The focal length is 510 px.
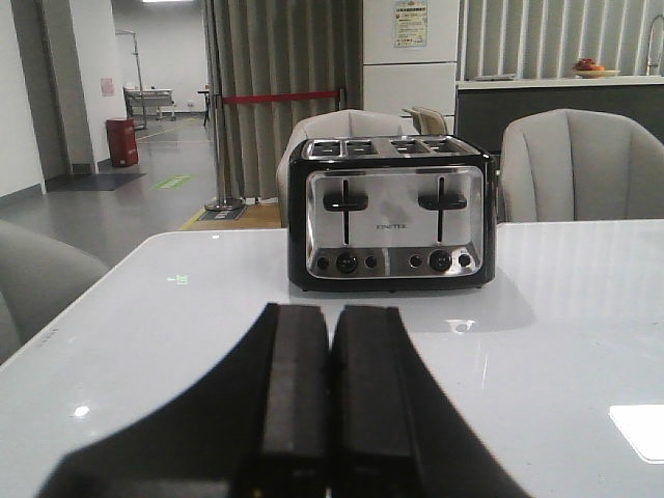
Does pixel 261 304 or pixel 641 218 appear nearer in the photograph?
pixel 261 304

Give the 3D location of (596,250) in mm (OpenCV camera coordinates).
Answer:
(409, 38, 796)

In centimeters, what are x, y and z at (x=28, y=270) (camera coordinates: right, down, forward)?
(-41.7, 6.1, 70.3)

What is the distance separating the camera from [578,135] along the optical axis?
139.4cm

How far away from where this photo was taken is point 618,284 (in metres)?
0.668

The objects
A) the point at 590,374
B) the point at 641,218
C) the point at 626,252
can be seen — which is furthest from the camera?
the point at 641,218

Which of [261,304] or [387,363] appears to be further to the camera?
[261,304]

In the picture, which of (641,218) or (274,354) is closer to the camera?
(274,354)

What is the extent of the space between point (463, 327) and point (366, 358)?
50.4 cm

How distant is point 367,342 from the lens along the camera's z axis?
3.82 inches

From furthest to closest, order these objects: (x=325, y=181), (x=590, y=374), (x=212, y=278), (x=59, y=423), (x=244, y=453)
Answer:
1. (x=212, y=278)
2. (x=325, y=181)
3. (x=590, y=374)
4. (x=59, y=423)
5. (x=244, y=453)

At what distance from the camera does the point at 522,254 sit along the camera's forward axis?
0.786 metres

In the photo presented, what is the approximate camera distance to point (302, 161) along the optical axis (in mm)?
619

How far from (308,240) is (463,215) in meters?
0.191

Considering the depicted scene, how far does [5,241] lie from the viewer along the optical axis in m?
0.696

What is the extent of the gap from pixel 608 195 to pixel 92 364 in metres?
1.323

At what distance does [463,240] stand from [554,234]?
328 millimetres

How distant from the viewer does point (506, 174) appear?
1312mm

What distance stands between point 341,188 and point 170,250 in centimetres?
38.0

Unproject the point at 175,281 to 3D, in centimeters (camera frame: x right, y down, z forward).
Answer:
(-22.1, 7.9, 71.9)

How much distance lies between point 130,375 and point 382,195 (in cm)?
33.5

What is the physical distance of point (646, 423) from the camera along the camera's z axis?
1.322 ft

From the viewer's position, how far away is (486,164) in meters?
0.608
